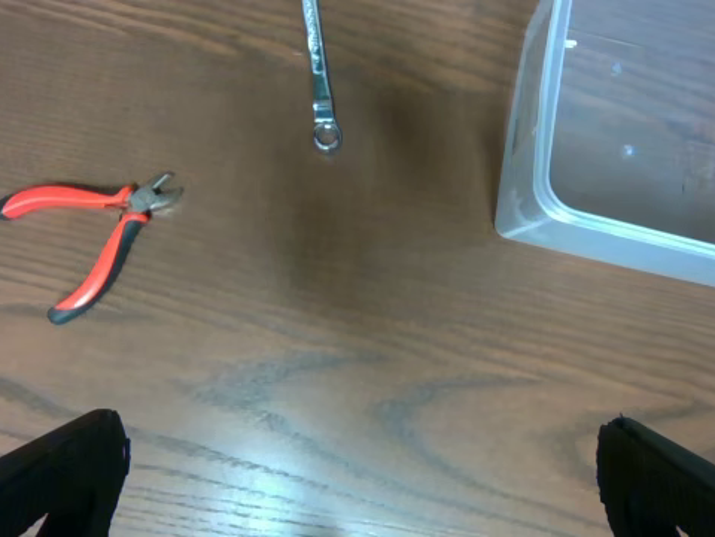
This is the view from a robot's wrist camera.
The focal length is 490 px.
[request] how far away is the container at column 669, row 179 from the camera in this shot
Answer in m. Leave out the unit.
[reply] 0.330
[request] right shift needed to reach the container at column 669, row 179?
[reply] yes
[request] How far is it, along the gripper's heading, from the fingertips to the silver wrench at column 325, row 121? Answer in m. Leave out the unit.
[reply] 0.256
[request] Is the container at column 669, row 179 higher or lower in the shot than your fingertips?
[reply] higher
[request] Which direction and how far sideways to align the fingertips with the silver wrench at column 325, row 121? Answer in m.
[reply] left by 0.025
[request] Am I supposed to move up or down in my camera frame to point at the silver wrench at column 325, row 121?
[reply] up
